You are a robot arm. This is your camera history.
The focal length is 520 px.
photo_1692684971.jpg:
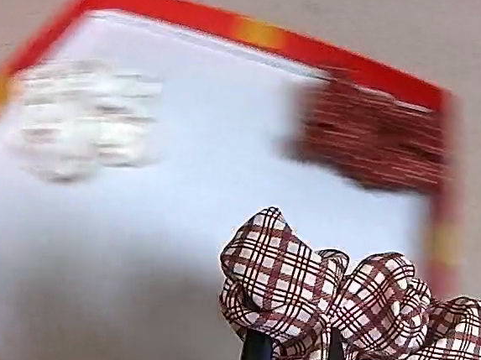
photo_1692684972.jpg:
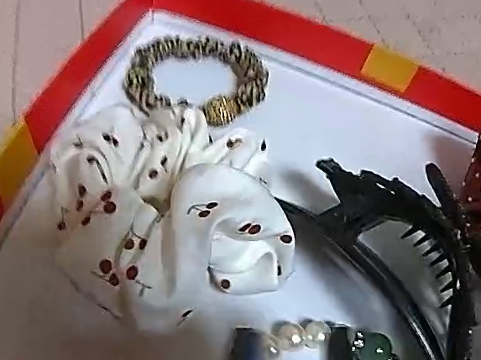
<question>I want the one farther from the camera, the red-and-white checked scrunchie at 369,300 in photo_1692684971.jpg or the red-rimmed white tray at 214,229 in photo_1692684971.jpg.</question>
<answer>the red-rimmed white tray</answer>
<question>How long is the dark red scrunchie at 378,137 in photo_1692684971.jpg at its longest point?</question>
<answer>9.0 cm</answer>
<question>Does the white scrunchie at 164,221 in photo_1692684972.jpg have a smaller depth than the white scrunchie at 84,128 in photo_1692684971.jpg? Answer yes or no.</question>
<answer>yes</answer>
